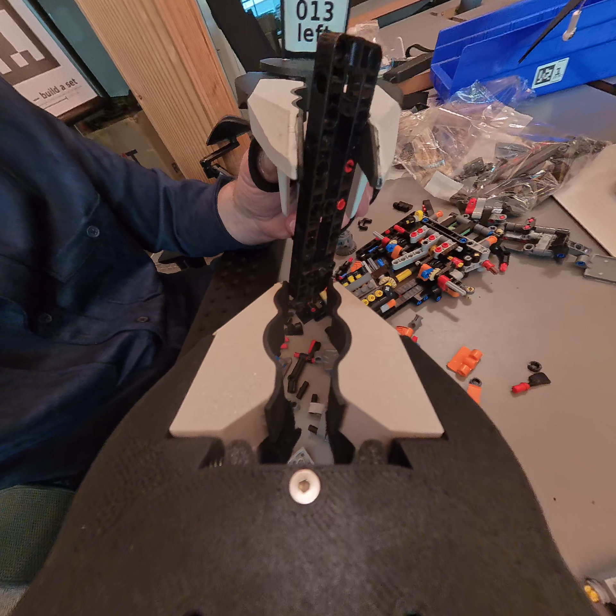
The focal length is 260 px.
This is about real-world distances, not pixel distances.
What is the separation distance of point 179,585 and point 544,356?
0.25 meters

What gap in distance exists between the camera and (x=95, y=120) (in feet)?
7.99

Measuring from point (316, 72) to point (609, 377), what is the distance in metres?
0.26

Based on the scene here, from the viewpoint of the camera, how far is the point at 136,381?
1.047 ft

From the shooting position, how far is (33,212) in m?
0.28

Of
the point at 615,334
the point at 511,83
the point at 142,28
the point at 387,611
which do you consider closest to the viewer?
the point at 387,611

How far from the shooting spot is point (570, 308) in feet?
0.70

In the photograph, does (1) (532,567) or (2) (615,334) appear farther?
(2) (615,334)

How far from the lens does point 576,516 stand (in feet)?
0.47

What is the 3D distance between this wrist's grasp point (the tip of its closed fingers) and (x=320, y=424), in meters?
0.11

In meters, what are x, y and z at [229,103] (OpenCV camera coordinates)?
(-0.214, -0.559, 0.706)

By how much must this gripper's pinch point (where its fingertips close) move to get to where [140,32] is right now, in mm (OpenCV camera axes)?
(-346, -553, 380)

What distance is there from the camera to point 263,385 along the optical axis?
2.93 inches

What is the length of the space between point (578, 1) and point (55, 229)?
2.099ft

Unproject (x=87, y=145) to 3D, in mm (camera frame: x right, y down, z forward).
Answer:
(-287, -212, 336)

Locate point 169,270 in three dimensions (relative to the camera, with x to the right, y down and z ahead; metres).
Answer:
(-0.442, -0.120, 0.825)

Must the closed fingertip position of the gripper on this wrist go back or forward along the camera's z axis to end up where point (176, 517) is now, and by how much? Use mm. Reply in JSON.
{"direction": "back", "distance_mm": 107}

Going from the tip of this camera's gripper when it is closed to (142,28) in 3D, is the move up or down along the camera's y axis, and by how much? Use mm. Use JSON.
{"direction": "up", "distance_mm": 555}

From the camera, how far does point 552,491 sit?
150 millimetres

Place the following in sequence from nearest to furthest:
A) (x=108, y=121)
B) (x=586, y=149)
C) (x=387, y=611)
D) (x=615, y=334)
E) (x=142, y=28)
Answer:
(x=387, y=611)
(x=615, y=334)
(x=586, y=149)
(x=142, y=28)
(x=108, y=121)

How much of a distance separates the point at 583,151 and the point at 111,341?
58.6 centimetres

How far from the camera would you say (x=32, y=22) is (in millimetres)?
546

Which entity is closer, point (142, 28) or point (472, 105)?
point (472, 105)

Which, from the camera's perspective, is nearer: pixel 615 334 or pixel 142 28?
pixel 615 334

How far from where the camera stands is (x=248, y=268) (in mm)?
341

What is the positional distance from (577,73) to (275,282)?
1.991ft

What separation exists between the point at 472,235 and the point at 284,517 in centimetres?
31.2
